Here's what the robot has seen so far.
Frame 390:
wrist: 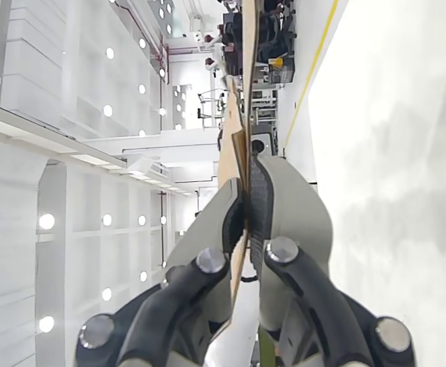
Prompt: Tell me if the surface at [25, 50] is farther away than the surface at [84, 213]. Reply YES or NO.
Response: NO

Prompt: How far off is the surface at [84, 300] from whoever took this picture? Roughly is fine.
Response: 18 ft

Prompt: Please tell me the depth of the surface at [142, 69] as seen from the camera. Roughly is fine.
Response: 24 ft

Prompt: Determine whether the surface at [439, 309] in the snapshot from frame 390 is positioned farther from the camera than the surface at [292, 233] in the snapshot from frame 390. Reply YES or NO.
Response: YES

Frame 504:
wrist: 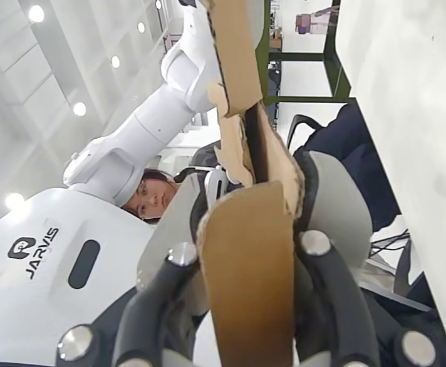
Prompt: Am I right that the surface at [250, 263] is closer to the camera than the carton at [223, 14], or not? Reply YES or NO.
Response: YES

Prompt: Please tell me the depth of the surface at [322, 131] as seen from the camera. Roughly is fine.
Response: 3 ft

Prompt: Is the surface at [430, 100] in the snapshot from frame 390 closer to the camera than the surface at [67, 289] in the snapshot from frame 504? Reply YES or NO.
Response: YES

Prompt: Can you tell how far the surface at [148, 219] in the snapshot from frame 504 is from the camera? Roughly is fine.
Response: 3 ft

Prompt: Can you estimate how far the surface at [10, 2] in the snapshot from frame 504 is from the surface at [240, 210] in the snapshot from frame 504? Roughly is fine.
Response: 19 ft

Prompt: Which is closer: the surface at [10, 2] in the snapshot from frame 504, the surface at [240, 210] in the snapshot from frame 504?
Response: the surface at [240, 210] in the snapshot from frame 504

